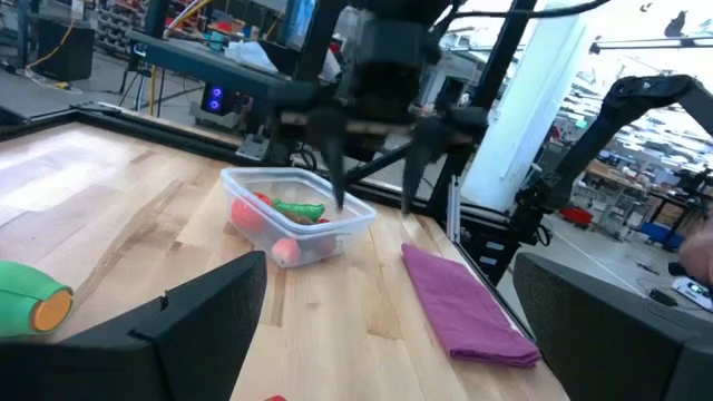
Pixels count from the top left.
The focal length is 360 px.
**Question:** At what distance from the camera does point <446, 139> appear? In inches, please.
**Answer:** Estimated at 11.6 inches.

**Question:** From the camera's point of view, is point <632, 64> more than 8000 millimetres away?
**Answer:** No.

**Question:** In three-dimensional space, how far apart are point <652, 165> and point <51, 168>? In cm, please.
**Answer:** The distance is about 526.2 centimetres.

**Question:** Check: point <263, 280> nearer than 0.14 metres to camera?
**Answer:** Yes.

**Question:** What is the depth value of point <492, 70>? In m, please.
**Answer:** Looks like 0.666 metres.

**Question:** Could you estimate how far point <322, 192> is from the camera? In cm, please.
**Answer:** 61.8 centimetres.

